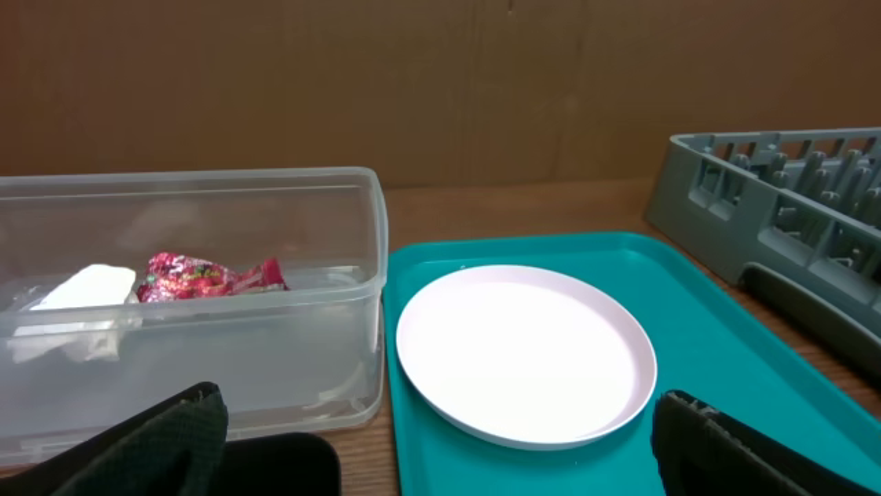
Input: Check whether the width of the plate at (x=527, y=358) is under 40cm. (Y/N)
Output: Y
